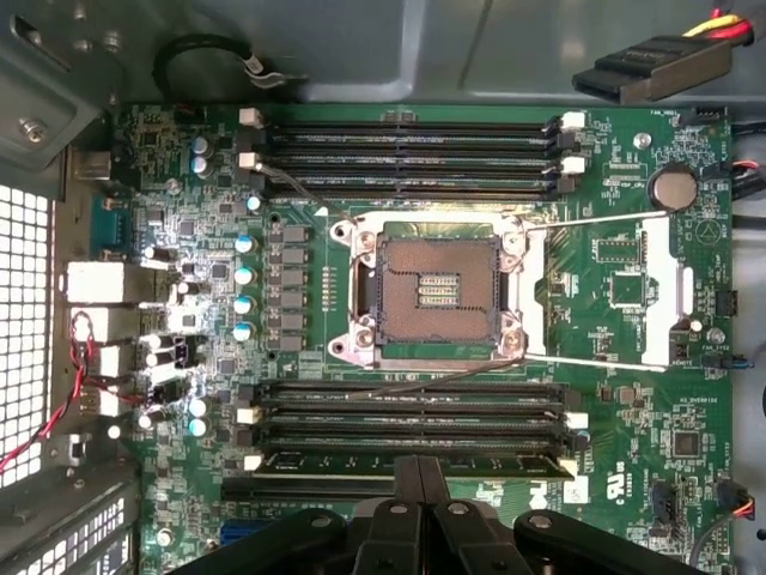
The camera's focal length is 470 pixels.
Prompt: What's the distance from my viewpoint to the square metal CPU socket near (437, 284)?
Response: 22.9 cm

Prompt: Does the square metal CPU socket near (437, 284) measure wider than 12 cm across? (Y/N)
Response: N

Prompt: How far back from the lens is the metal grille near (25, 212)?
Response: 18.1 cm

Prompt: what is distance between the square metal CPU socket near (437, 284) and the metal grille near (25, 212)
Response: 17.4 cm

